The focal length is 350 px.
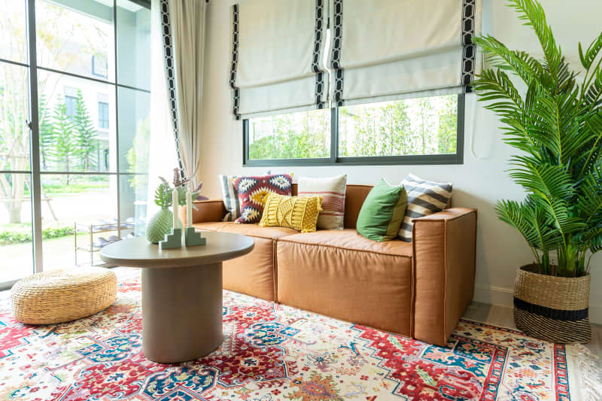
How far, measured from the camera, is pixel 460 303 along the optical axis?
2023 mm

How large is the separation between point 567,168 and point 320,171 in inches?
70.6

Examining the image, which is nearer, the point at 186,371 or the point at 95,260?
the point at 186,371

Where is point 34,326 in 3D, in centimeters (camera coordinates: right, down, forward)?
(-148, 70, 196)

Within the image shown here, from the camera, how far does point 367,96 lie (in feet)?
9.18

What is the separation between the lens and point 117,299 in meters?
2.38

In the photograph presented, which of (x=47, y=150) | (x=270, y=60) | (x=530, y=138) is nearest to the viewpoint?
(x=530, y=138)

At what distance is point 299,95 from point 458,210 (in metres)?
1.73

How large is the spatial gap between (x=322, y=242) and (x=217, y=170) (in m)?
2.08

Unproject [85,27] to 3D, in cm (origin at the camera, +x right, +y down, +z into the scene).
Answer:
(-184, -148, 301)

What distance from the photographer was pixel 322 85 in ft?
9.97

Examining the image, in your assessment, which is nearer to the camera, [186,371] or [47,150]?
[186,371]

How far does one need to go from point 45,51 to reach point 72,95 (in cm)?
36

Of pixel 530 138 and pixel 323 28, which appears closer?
pixel 530 138

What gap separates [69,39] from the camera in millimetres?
2926

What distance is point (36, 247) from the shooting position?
2.79m

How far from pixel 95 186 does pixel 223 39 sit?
1.95 m

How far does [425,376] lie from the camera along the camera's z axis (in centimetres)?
149

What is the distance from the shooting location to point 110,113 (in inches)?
126

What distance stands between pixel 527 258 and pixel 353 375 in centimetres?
151

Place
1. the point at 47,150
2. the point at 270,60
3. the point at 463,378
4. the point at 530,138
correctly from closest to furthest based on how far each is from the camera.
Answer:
1. the point at 463,378
2. the point at 530,138
3. the point at 47,150
4. the point at 270,60

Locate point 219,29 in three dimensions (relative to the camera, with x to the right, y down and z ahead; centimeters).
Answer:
(-86, -181, 374)

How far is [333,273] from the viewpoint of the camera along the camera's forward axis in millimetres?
2070
